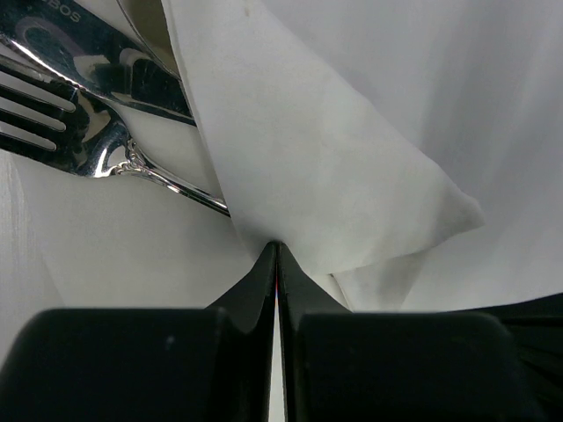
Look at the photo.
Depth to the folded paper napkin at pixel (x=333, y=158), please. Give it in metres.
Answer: about 0.140 m
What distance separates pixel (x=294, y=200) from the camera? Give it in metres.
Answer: about 0.142 m
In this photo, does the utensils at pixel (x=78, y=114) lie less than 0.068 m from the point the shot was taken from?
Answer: no
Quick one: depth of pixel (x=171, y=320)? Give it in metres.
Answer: about 0.034 m
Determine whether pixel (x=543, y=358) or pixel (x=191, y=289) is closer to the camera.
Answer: pixel (x=543, y=358)
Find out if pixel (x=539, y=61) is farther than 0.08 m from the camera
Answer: yes
